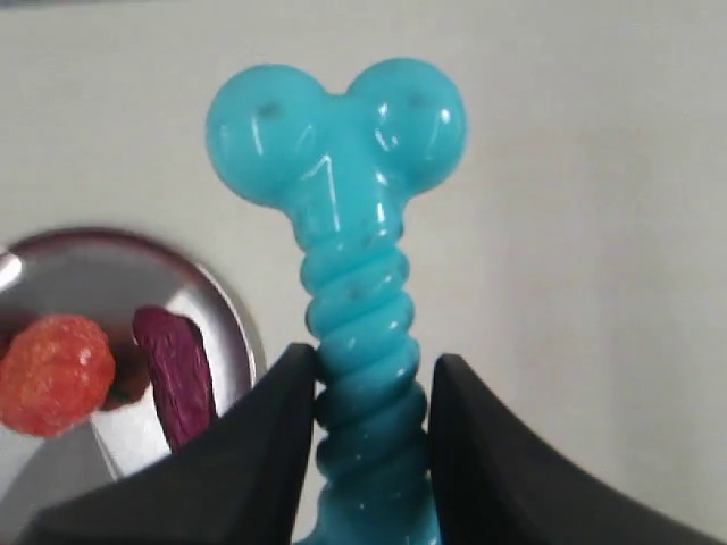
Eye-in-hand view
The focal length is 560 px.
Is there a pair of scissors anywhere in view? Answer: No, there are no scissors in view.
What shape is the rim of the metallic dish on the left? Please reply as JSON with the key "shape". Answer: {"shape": "round"}
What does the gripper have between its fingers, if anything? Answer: A turquoise bone-shaped toy
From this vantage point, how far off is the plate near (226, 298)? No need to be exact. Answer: 41 cm
